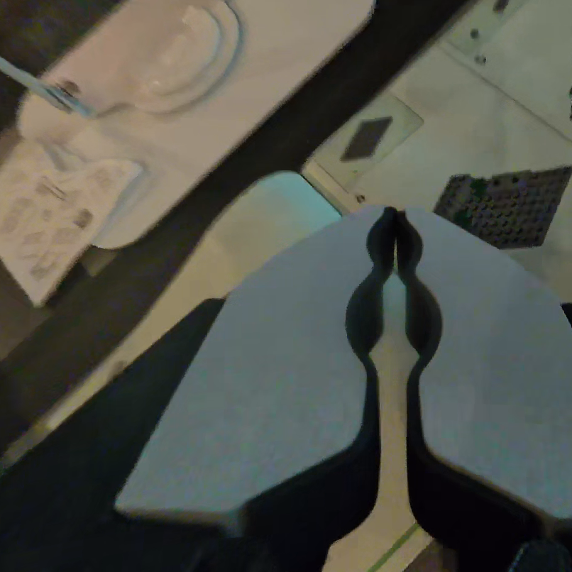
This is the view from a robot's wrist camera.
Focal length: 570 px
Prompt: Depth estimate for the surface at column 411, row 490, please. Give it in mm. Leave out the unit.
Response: 77

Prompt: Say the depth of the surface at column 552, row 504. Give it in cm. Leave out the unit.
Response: 6.1

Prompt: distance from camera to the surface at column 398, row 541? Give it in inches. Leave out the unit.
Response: 8.7

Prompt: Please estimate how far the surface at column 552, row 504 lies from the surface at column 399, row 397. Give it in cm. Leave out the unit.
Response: 17.0

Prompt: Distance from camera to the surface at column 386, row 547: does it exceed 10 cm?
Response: yes

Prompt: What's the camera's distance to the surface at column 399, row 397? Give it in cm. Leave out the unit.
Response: 22.9

